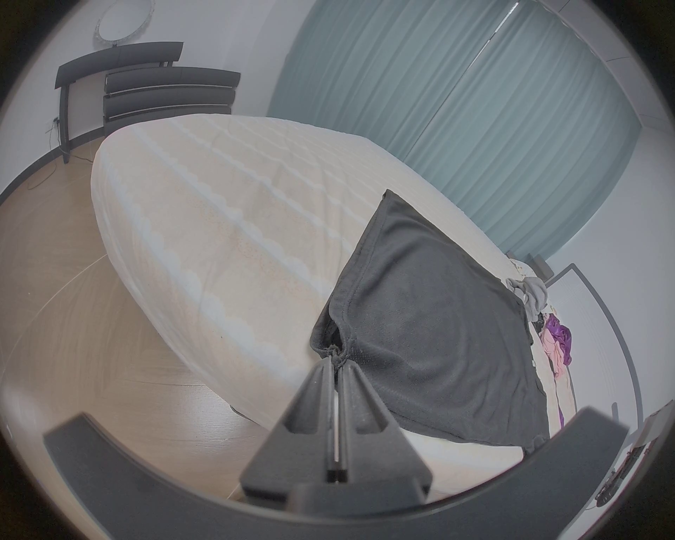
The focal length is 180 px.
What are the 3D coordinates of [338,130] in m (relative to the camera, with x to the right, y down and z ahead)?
(0.021, -1.326, 1.466)

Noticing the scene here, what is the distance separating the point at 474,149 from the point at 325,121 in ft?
4.497

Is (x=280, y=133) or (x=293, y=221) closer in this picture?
(x=293, y=221)

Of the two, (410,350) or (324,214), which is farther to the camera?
(324,214)

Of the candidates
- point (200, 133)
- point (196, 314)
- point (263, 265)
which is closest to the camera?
point (196, 314)

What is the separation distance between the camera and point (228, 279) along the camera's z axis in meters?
0.131

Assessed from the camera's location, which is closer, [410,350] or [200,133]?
[410,350]

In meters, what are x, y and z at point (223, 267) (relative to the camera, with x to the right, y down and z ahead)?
(-0.092, -0.002, 0.134)

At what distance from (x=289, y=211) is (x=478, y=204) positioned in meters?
1.748

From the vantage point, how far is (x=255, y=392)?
0.110m

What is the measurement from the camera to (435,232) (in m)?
0.365

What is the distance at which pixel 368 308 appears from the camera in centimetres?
16.5

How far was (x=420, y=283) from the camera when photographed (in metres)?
0.225

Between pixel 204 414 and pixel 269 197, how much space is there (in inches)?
20.09

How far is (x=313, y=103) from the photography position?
139.6 cm

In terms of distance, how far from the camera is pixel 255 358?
11.2cm

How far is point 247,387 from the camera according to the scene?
0.111 m

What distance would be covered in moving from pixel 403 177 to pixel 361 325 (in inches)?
29.08

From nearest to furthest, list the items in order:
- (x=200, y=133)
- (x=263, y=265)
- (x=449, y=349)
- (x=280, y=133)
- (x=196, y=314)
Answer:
(x=196, y=314) < (x=263, y=265) < (x=449, y=349) < (x=200, y=133) < (x=280, y=133)

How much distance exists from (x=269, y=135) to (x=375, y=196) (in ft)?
0.943

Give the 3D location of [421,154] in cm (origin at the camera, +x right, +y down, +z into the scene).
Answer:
(72.0, -97.3, 129.3)

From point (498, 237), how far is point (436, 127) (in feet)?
3.658

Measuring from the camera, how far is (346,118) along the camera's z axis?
1.376 metres
